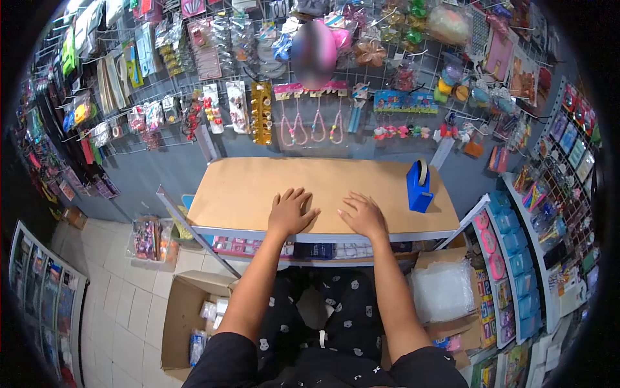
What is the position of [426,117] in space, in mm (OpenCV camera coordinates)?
(415, -269, 538)

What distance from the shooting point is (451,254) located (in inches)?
25.15

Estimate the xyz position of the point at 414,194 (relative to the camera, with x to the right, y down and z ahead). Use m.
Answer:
(0.343, -0.008, 0.548)

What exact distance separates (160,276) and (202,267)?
39.1 cm

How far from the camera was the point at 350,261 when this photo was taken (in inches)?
27.35

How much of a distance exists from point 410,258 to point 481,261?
98.5 centimetres

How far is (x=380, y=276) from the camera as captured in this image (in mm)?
430

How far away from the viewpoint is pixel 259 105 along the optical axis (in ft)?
1.814

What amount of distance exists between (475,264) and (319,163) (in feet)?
4.635

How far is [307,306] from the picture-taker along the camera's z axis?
3.695 feet

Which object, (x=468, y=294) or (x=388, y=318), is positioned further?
(x=468, y=294)

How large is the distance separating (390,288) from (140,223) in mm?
1647

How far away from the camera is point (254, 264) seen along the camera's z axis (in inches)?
16.41

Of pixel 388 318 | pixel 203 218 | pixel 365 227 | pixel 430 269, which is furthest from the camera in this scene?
pixel 430 269

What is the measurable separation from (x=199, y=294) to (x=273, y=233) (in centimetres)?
68.8

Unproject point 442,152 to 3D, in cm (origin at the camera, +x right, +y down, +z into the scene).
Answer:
(52.6, -17.1, 60.6)

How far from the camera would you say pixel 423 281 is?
610mm

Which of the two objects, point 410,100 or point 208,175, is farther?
point 208,175

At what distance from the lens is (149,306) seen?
36.31 inches

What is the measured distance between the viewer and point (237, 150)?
2.415ft

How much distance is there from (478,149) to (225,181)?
1.033 m

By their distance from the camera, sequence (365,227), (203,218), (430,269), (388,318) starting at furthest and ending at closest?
(430,269)
(203,218)
(365,227)
(388,318)

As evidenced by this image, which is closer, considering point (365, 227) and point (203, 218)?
point (365, 227)
